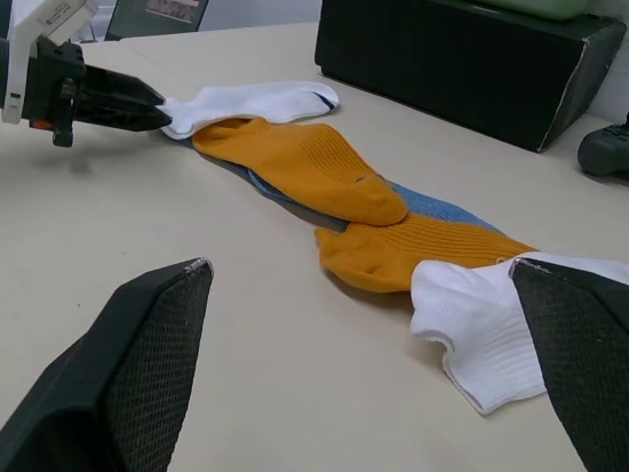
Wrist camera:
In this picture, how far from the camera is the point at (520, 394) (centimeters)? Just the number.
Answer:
20.9
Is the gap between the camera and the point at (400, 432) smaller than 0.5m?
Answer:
Yes.
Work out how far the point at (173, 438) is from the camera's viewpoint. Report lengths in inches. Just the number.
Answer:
3.1
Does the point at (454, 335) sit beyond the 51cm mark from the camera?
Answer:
No.
